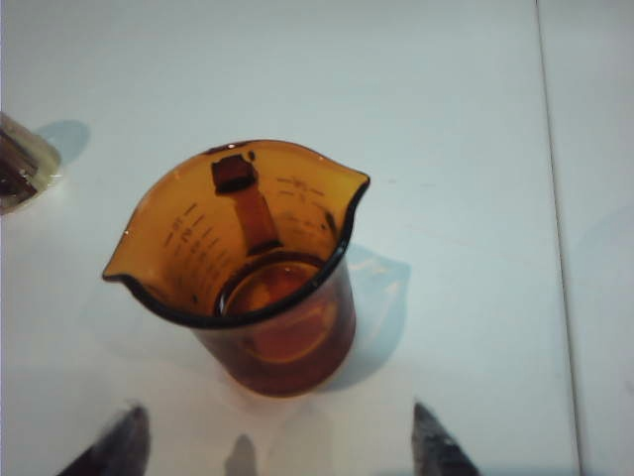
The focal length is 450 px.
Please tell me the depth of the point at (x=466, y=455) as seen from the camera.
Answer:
approx. 12.9 centimeters
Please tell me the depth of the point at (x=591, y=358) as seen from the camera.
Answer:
approx. 14.1 centimeters
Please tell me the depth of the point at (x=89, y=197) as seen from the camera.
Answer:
approx. 21.8 centimeters
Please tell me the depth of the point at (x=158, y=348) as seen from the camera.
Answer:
approx. 16.3 centimeters
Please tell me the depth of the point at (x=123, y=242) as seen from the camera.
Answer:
approx. 11.4 centimeters
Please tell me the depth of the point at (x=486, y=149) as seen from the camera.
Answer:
approx. 20.1 centimeters
